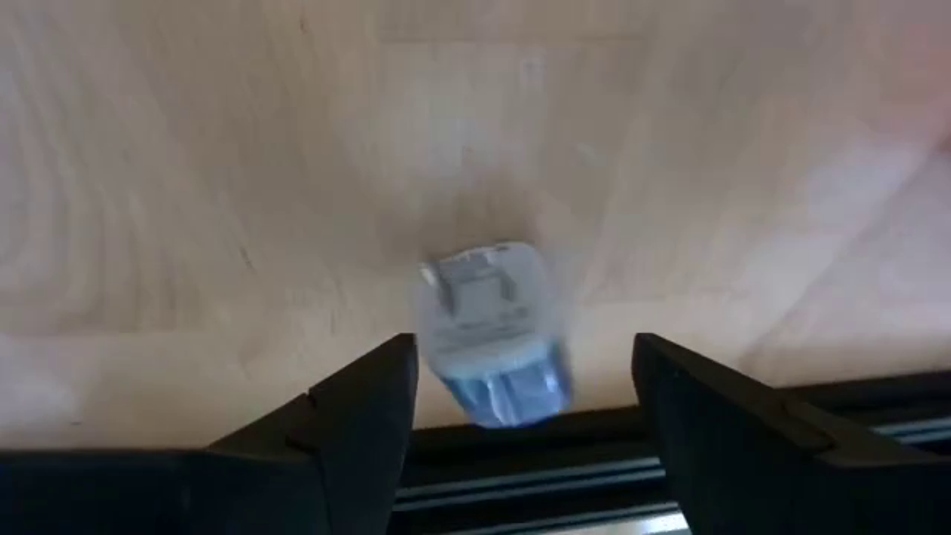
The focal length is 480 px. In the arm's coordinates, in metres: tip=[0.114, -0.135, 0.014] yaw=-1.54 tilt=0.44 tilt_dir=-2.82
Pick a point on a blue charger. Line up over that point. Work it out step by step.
Blue charger: pixel (488, 330)
Going straight down, the gripper lands at: (515, 313)
Error right in the image ≈ -0.007 m
Error up in the image ≈ 0.000 m
Image right, in the arm's axes = (cos(yaw), sin(yaw)) = (cos(-1.54), sin(-1.54)) = (0.031, -1.000)
Image up, in the arm's axes = (-sin(yaw), cos(yaw)) = (1.000, 0.031)
Move = error right · image right + error up · image up = -0.007 · (0.031, -1.000) + 0.000 · (1.000, 0.031) = (0.000, 0.007) m
Target = tip + move = (0.114, -0.135) + (0.000, 0.007) = (0.114, -0.128) m
Distance to move = √(0.000² + 0.007²) = 0.007 m
Already lined up (within 0.02 m)? 0.007 < 0.02, so yes
